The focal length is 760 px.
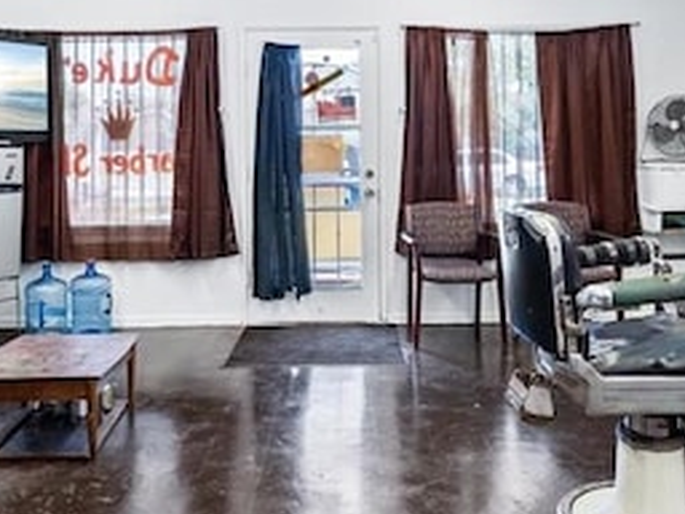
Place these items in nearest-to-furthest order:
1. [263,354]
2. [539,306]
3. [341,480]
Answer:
[539,306] < [341,480] < [263,354]

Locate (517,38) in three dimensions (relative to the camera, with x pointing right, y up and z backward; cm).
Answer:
(121, 151, -509)

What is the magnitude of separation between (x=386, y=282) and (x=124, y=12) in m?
2.61

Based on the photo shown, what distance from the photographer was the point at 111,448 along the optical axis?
3318 mm

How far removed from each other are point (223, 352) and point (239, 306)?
67cm

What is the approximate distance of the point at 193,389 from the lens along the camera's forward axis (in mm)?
4087

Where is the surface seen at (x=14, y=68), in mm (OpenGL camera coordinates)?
(-2109, 1224, -4780)

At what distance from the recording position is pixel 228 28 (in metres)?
5.11

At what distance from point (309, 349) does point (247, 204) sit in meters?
1.14

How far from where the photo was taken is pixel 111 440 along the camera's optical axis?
3403 millimetres

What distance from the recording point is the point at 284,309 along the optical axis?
5.43 metres

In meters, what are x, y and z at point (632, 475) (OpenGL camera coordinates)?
(0.89, -0.65, -2.48)

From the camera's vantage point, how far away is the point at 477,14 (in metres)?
5.08

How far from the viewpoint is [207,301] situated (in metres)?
5.41

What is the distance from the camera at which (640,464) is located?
2.44m

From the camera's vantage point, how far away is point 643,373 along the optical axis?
2256 mm

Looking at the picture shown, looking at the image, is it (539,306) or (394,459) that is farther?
(394,459)

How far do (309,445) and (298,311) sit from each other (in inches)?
84.1

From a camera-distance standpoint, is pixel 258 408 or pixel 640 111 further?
pixel 640 111

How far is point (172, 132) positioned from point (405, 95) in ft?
5.32

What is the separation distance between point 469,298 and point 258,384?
1.79m

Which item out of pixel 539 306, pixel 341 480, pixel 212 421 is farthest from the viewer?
pixel 212 421

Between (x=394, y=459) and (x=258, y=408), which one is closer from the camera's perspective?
(x=394, y=459)
